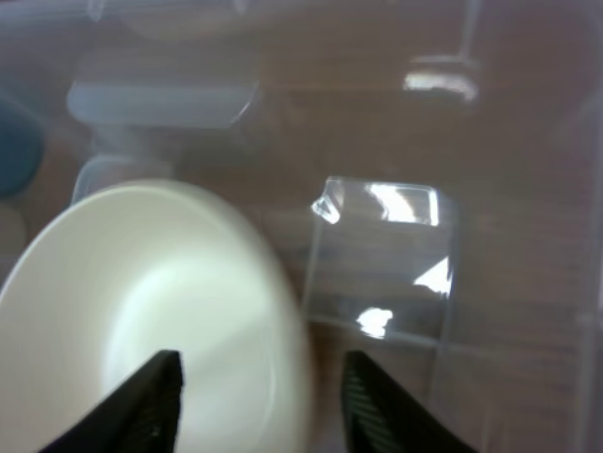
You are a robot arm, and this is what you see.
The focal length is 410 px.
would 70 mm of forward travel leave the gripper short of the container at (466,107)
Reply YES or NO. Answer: YES
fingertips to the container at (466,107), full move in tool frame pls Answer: right 11.0 cm, up 3.9 cm, forward 14.8 cm
